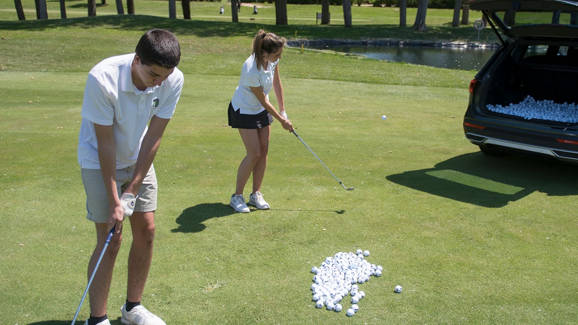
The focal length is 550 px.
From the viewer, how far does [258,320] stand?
398 cm

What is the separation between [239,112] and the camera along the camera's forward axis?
598 centimetres

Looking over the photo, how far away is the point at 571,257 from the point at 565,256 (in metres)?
0.05

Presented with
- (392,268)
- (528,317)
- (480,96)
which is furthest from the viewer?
(480,96)

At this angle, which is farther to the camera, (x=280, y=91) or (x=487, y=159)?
(x=487, y=159)

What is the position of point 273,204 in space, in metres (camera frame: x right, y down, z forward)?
(-0.18, 0.48, 6.31)

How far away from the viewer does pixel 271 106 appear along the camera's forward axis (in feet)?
19.4

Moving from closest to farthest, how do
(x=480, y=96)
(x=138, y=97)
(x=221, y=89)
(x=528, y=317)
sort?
(x=138, y=97), (x=528, y=317), (x=480, y=96), (x=221, y=89)

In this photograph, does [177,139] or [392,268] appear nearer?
[392,268]

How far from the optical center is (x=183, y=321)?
13.0 ft

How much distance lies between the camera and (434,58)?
96.0 ft

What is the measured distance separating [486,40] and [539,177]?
3282cm

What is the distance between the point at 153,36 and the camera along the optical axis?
3.21m

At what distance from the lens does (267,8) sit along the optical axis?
65396 millimetres

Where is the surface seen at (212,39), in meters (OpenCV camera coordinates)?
(-3.63, -5.92, 27.05)

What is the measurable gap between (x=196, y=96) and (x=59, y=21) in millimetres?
20609

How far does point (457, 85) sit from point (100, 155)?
13.8 meters

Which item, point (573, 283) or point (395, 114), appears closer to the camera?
point (573, 283)

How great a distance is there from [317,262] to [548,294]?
1933mm

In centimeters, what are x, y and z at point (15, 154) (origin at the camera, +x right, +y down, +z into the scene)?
(-383, -11, 800)

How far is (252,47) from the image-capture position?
5838mm

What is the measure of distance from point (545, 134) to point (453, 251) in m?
2.62

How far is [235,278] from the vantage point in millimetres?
4591
